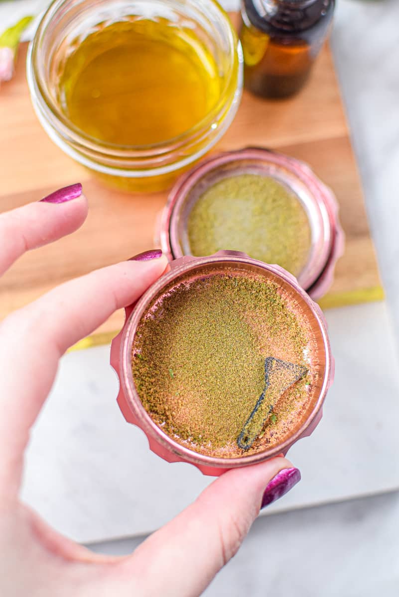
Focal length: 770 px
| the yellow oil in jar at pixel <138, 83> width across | 0.05 metres |
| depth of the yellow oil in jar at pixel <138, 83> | 0.26 metres |
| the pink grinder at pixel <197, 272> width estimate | 0.06 metres |
